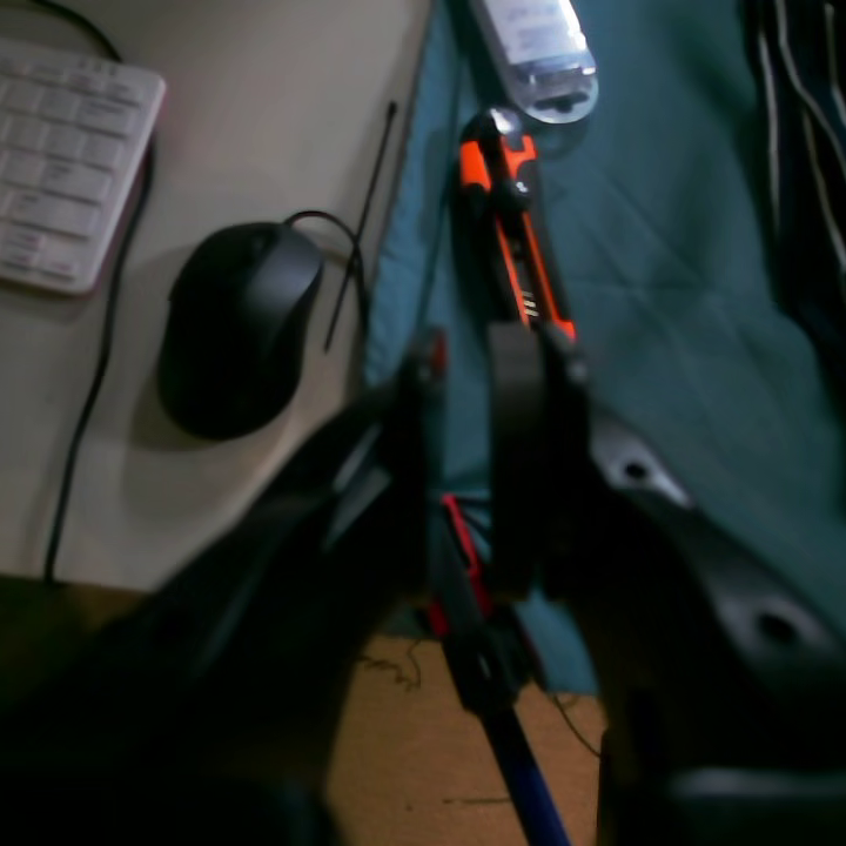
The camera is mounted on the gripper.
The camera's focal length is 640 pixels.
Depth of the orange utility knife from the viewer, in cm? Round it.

By my estimate, the orange utility knife is 31 cm from the camera.

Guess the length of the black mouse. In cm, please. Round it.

At full length, the black mouse measures close to 10 cm.

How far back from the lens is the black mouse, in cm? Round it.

The camera sees the black mouse at a depth of 28 cm.

